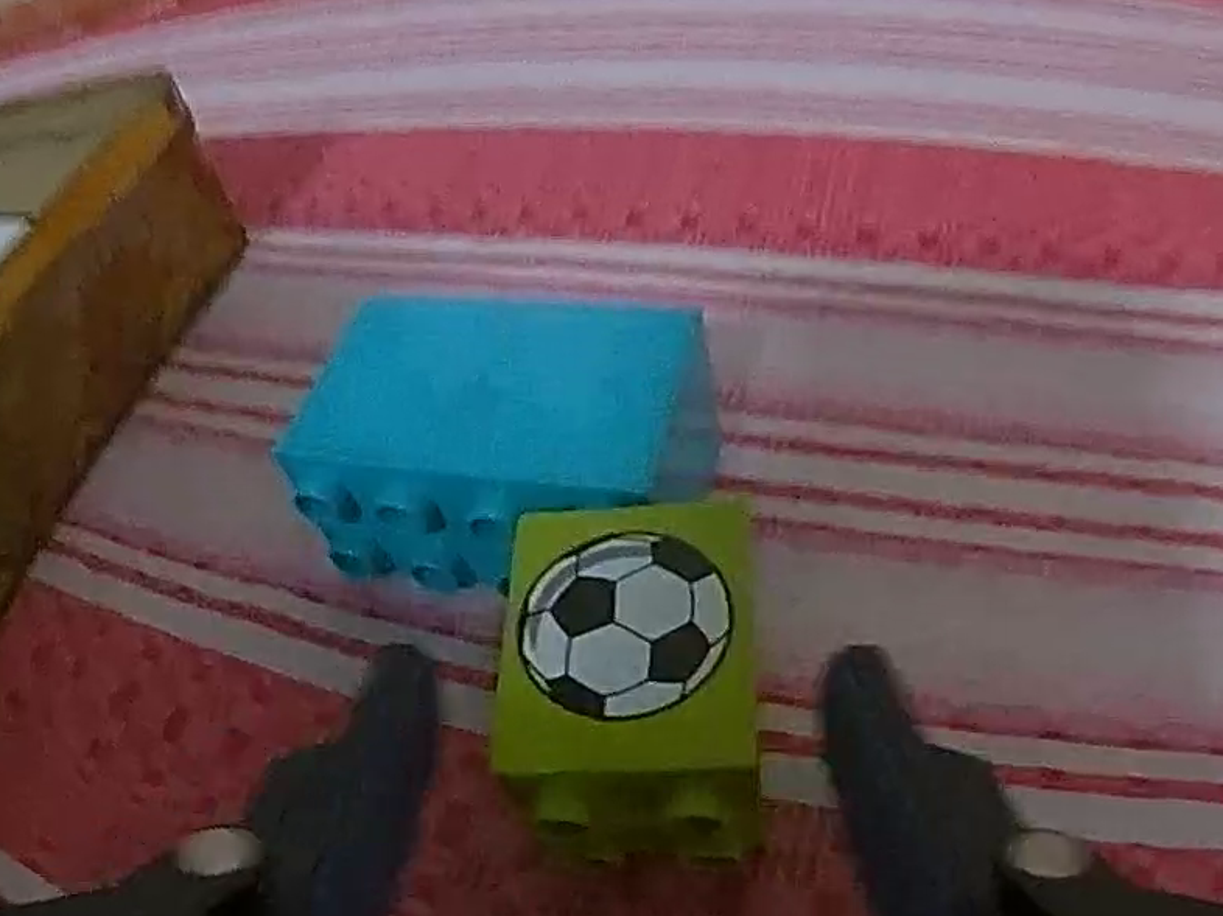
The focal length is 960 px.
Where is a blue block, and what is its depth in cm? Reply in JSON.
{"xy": [444, 420], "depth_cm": 14.5}
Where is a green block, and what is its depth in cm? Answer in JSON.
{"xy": [626, 736], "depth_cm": 10.4}
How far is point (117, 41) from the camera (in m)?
0.428
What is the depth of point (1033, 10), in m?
0.274
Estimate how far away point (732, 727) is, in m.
0.104
